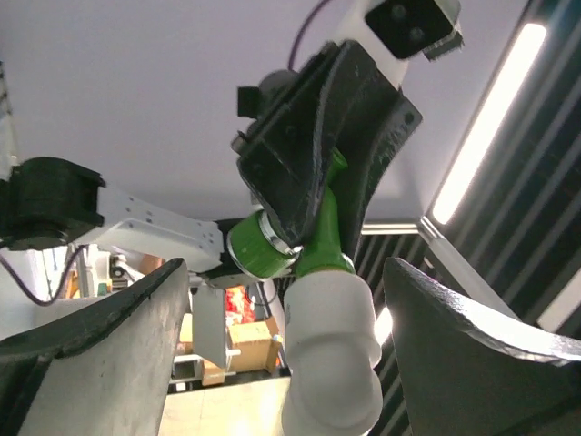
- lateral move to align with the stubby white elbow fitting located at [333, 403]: 1.6cm right
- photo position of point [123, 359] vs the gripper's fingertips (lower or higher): lower
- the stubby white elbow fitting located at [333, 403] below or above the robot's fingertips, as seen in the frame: below
